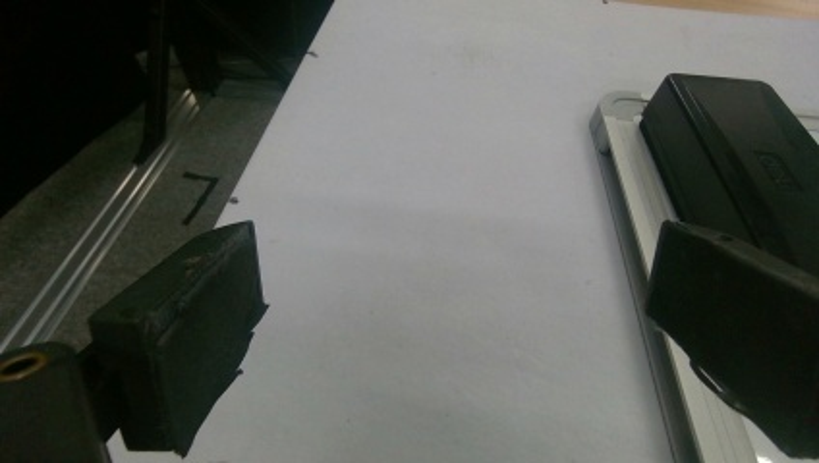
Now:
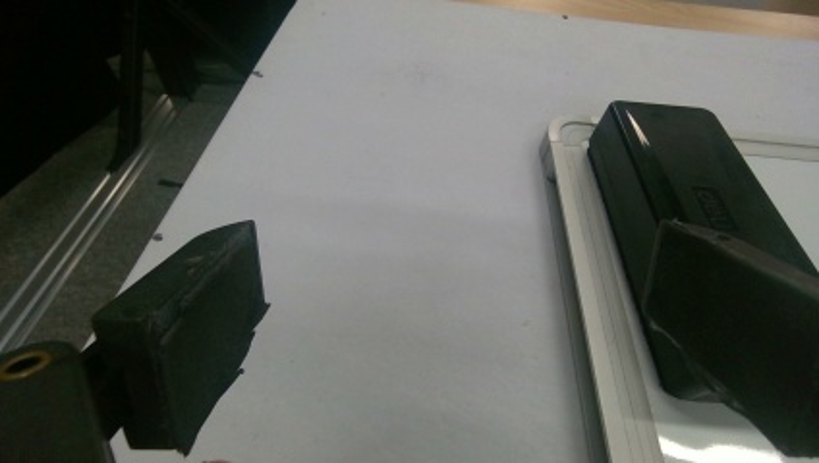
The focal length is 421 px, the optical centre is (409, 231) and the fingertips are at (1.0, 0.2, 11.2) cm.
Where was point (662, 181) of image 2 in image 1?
[725, 146]
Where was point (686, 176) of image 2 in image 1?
[748, 141]
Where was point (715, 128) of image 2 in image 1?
[774, 99]
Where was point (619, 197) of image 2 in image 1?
[675, 165]
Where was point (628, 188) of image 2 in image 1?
[689, 154]
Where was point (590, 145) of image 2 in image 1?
[642, 118]
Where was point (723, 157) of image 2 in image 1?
[784, 125]
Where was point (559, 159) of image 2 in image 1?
[613, 131]
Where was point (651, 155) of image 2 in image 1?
[712, 122]
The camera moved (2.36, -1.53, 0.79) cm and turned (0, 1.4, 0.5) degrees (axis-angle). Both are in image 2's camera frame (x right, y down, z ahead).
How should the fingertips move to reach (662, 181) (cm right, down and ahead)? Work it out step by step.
Same point in image 1: (725, 146)
Lens distortion: small
Corrected for the turn = (725, 146) rotated by (0, -1.4, -0.5) degrees = (708, 145)
Parallax in x = 708 - 662 = 46 px
Pixels from centre = 708 - 409 = 299 px
Depth = (focal length * move right - pixels from centre * move ahead) / parallax = (421 * 2.36 - 299 * 0.79) / 46 = (993.56 - 236.21) / 46 = 757.35 / 46 = 16.5 cm
Right of the camera = (x - centre x) * depth / focal length = (662 - 409) * 16.5 / 421 = 9.9 cm
Down from the camera = (y - centre y) * depth / focal length = (181 - 231) * 16.5 / 421 = -2.0 cm
Offset = (right, down, depth) - fingertips = (9.9, -2.0, 16.5) - (1.0, 0.2, 11.2) = (8.9, -2.2, 5.3) cm
Between the fingers? no
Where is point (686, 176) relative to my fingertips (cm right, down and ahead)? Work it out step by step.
Same point in image 1: (748, 141)
Lens distortion: small
Corrected for the turn = (748, 141) rotated by (0, -1.4, -0.5) degrees = (731, 140)
Parallax in x = 731 - 686 = 45 px
Pixels from centre = 731 - 409 = 322 px
Depth = (focal length * move right - pixels from centre * move ahead) / parallax = (421 * 2.36 - 322 * 0.79) / 45 = (993.56 - 254.38) / 45 = 739.18 / 45 = 16.4 cm
Right of the camera = (x - centre x) * depth / focal length = (686 - 409) * 16.4 / 421 = 10.8 cm
Down from the camera = (y - centre y) * depth / focal length = (176 - 231) * 16.4 / 421 = -2.1 cm
Offset = (right, down, depth) - fingertips = (10.8, -2.1, 16.4) - (1.0, 0.2, 11.2) = (9.8, -2.3, 5.2) cm
Between the fingers? no
